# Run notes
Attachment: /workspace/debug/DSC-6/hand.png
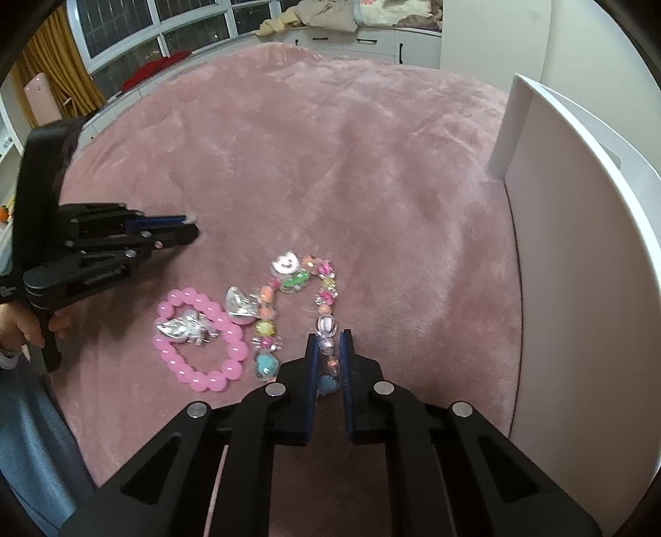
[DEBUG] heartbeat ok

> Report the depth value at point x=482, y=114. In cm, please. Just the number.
22.0
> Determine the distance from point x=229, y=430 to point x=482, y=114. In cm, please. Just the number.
36.0
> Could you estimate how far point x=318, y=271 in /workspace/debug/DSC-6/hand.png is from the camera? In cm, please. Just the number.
15.3
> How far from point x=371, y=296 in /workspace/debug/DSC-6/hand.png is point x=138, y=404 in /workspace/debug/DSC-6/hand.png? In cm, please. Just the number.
17.1
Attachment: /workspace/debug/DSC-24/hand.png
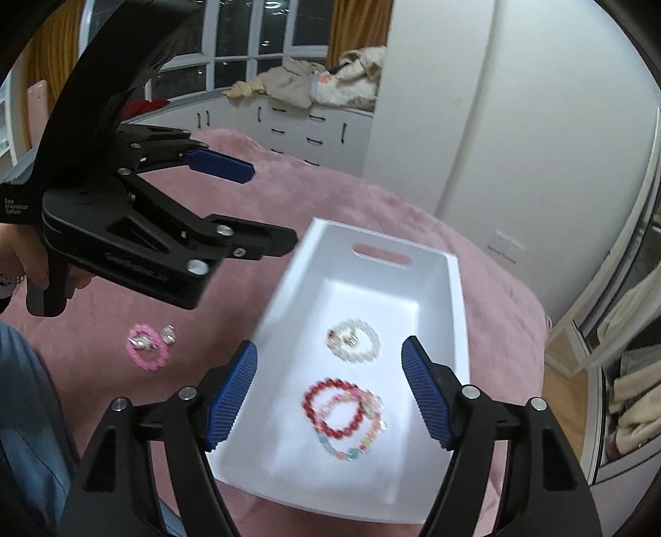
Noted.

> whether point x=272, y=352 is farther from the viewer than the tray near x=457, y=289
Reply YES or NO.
NO
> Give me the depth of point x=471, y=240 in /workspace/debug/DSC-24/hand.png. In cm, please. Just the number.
108.1
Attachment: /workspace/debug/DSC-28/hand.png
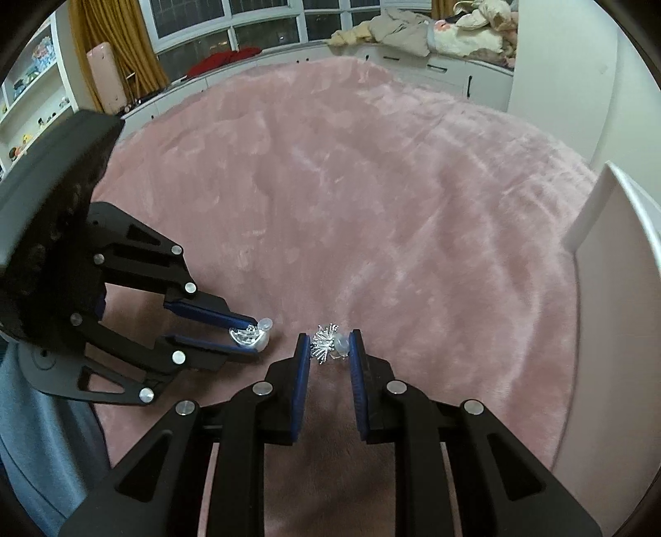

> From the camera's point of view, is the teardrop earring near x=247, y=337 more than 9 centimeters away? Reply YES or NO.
YES
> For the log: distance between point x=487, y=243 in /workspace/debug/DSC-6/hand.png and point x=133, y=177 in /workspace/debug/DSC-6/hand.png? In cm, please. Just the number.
38.9
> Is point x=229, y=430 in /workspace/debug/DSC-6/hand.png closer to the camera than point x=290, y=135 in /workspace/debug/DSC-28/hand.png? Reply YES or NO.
YES
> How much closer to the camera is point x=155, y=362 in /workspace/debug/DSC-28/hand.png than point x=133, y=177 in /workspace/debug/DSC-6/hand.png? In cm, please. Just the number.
14.0
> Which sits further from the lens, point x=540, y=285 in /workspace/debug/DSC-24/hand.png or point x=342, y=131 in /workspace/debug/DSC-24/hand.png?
point x=342, y=131 in /workspace/debug/DSC-24/hand.png
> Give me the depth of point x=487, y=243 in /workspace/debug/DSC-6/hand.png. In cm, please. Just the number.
14.3
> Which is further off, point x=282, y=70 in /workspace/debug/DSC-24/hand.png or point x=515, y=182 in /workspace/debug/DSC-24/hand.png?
point x=282, y=70 in /workspace/debug/DSC-24/hand.png
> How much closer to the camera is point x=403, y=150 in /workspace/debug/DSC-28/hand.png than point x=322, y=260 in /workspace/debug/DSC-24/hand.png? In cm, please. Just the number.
7.6
